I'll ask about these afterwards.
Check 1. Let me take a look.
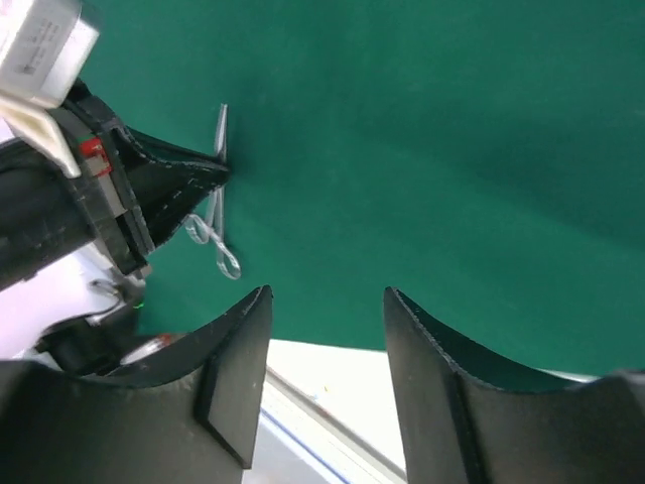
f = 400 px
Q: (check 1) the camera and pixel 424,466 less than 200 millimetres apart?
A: Yes
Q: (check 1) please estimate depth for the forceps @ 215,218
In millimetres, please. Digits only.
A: 340
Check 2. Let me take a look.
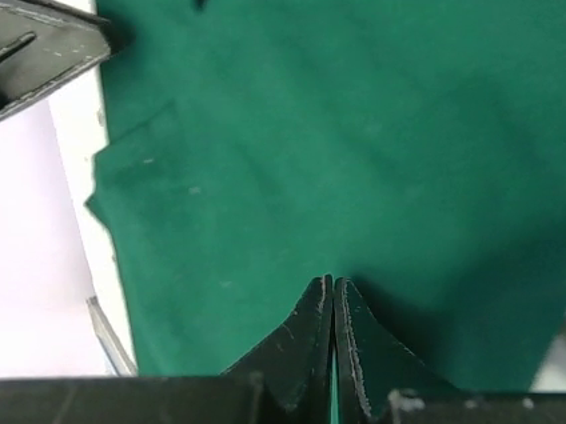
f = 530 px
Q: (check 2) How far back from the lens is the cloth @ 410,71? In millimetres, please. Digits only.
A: 118
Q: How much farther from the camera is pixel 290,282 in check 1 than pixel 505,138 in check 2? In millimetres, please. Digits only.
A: 216
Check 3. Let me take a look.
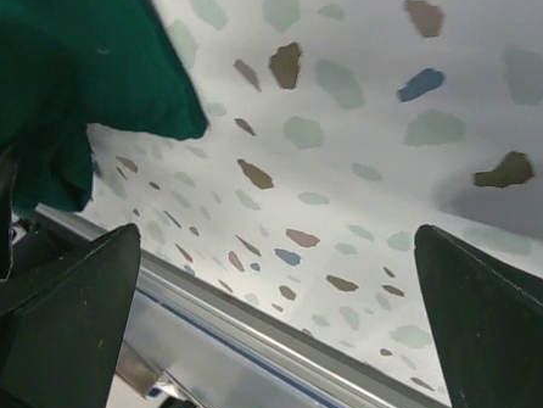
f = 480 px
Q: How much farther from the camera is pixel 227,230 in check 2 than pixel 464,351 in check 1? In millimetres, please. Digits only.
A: 123
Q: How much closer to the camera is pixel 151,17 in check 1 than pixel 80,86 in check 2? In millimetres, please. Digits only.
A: 206
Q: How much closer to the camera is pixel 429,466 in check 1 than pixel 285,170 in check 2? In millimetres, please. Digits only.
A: 87
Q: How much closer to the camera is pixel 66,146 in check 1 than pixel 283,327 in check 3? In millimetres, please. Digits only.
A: 174
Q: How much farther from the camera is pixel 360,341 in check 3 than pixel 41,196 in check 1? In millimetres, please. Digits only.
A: 89
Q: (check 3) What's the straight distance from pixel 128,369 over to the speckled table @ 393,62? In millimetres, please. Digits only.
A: 961
